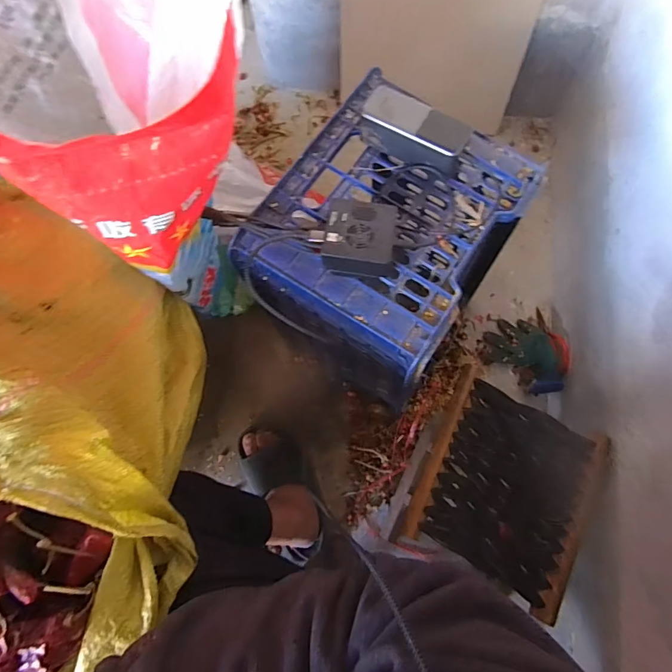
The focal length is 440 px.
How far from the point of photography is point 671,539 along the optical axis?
51.8 cm

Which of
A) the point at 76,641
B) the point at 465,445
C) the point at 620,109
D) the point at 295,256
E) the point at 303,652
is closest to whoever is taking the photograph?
the point at 303,652

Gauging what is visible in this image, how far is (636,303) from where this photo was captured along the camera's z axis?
64.7 centimetres

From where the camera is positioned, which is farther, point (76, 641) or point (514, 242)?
point (514, 242)

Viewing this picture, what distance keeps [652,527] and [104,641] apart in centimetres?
63.0

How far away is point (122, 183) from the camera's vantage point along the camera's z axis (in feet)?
1.190

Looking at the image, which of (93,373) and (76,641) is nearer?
(76,641)

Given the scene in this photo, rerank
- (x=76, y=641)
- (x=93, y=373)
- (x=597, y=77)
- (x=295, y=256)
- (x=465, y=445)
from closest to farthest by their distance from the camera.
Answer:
(x=76, y=641) < (x=93, y=373) < (x=295, y=256) < (x=465, y=445) < (x=597, y=77)

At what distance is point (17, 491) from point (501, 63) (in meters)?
1.119

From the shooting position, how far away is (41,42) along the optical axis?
614 millimetres

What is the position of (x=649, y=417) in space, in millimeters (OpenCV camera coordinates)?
(433, 112, 587)

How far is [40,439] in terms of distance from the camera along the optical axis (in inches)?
15.35

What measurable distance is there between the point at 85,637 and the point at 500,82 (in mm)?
1189

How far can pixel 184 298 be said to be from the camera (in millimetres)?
591

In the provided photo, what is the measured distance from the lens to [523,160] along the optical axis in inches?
21.91

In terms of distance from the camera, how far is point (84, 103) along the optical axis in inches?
28.19

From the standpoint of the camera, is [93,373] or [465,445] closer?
[93,373]

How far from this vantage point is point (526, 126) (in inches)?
42.86

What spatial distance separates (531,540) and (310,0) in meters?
1.101

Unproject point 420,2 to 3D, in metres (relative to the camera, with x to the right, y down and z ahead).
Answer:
(0.174, -0.682, 0.903)

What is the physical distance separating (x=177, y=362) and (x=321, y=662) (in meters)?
0.353

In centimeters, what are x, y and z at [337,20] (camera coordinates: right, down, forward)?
(0.5, -68.4, 96.8)

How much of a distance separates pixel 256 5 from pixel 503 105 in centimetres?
59.7
